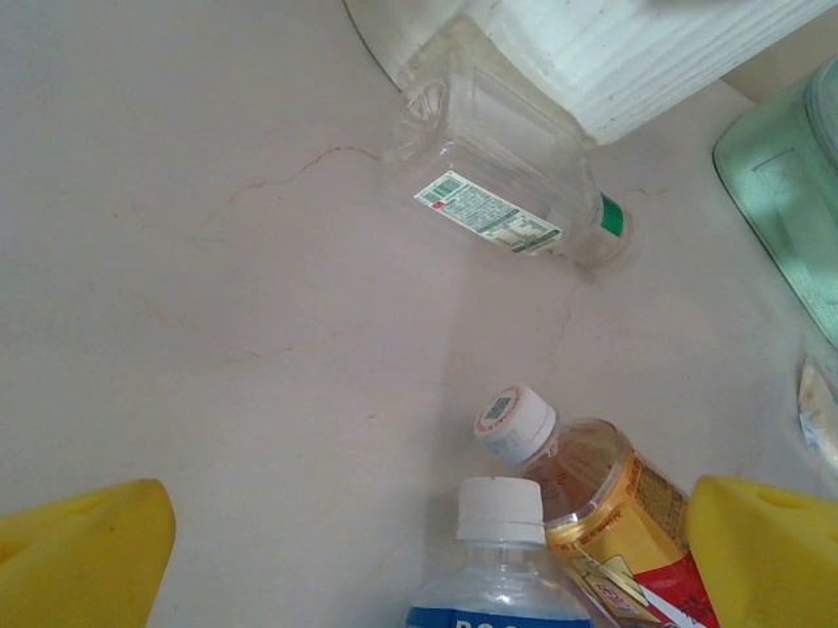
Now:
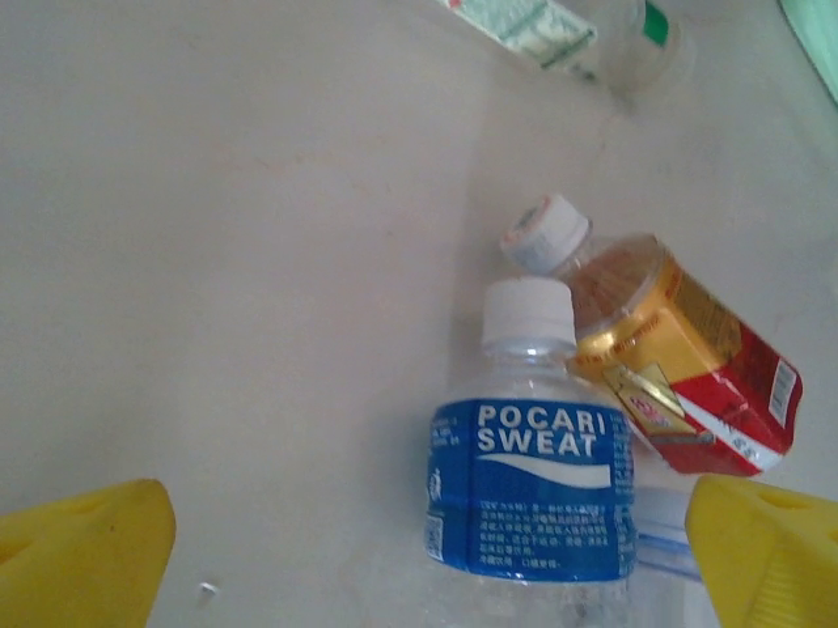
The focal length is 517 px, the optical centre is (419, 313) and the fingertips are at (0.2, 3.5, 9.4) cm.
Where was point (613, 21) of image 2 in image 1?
[575, 219]
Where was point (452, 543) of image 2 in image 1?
out of view
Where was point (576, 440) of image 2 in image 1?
out of view
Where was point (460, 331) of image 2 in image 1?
[435, 510]
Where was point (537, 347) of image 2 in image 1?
[509, 544]
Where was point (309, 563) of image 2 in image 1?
out of view
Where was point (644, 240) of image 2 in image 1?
[607, 431]
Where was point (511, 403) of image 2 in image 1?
[485, 618]
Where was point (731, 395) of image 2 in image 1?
[691, 589]
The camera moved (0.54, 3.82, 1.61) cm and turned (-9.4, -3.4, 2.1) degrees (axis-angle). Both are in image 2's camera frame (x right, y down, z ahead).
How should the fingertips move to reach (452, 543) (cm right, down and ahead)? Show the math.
In image 1: out of view, so can't triangulate
Depth by eye ≈ 14.0 cm
Right of the camera = (x - centre x) * depth / focal length = (452 - 419) * 14.0 / 517 = 0.9 cm
Down from the camera = (y - centre y) * depth / focal length = (543 - 313) * 14.0 / 517 = 6.2 cm
From the fingertips = (right, down, depth) - fingertips = (0.9, 6.2, 14.0) - (0.2, 3.5, 9.4) = (0.7, 2.7, 4.6) cm
Between the fingers? no
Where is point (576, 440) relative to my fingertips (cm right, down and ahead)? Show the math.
In image 1: out of view, so can't triangulate
Depth by eye ≈ 13.7 cm
Right of the camera = (x - centre x) * depth / focal length = (576 - 419) * 13.7 / 517 = 4.2 cm
Down from the camera = (y - centre y) * depth / focal length = (440 - 313) * 13.7 / 517 = 3.4 cm
From the fingertips = (right, down, depth) - fingertips = (4.2, 3.4, 13.7) - (0.2, 3.5, 9.4) = (4.0, -0.1, 4.3) cm
Between the fingers? no
